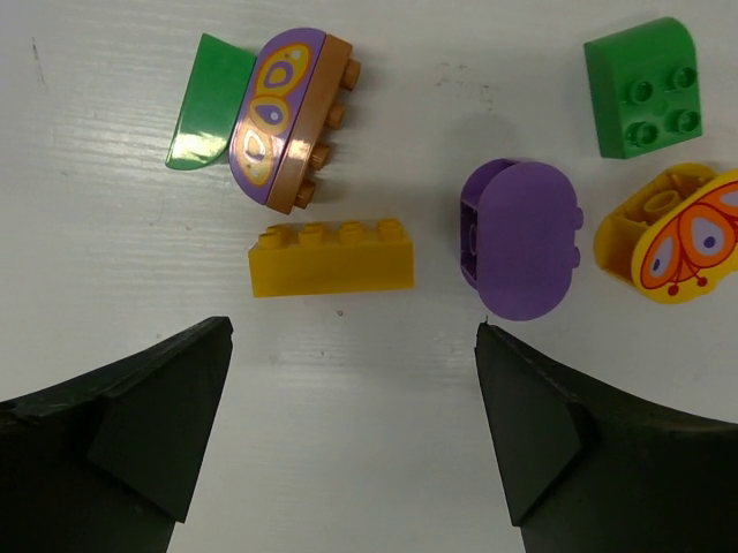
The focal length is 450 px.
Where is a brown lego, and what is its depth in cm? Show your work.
Location: (337, 72)
Opposite edges: (283, 213), (347, 42)
Apparent size = √((347 - 283)² + (213 - 42)²) = 183 px
True size ≈ 6.3 cm
Depth = focal length × true size / apparent size = 450 × 6.3 / 183 = 15.5 cm
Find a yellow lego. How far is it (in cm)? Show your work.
Location: (316, 258)
Opposite edges: (249, 262), (411, 253)
Apparent size = √((411 - 249)² + (262 - 253)²) = 162 px
True size ≈ 6.3 cm
Depth = focal length × true size / apparent size = 450 × 6.3 / 162 = 17.5 cm
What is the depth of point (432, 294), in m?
0.213
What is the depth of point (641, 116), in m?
0.175
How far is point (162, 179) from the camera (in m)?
0.194
